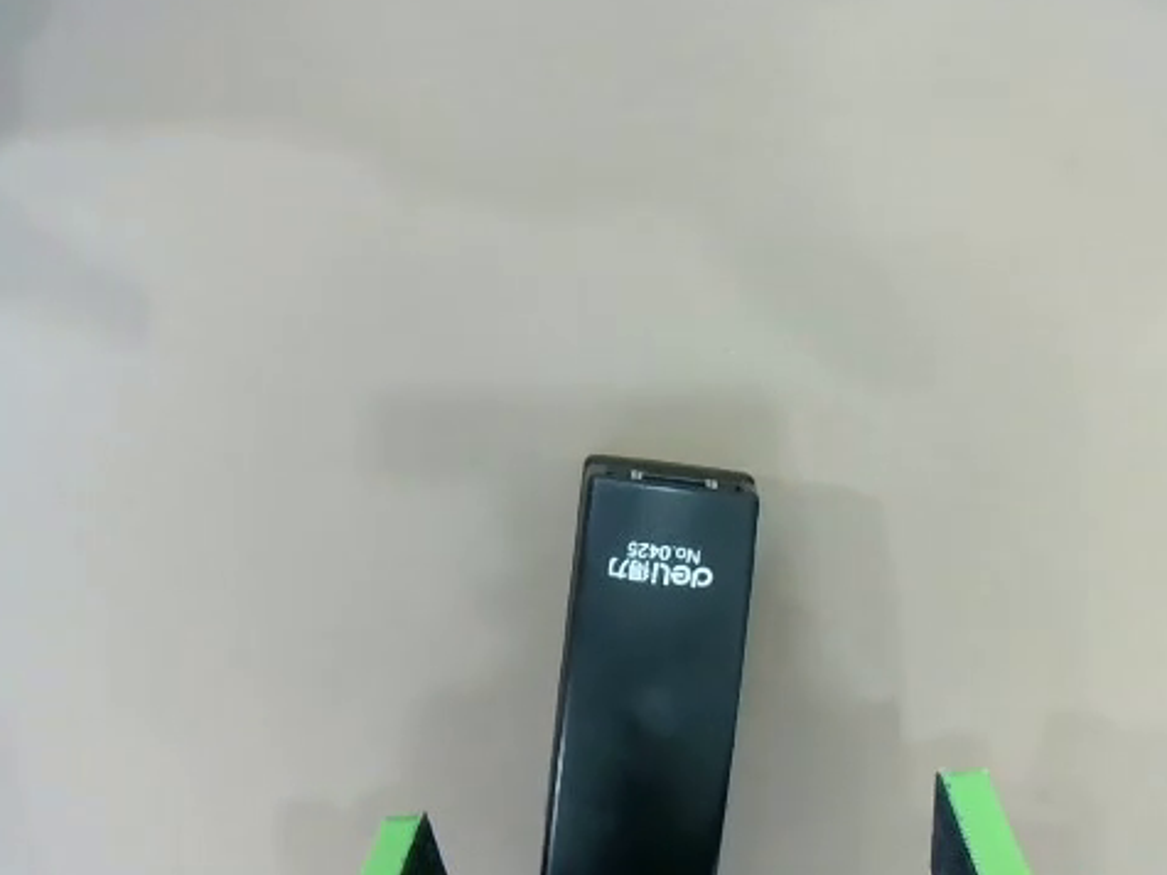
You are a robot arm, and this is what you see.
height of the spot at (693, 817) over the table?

1.8 in.

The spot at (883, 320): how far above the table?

0.0 in.

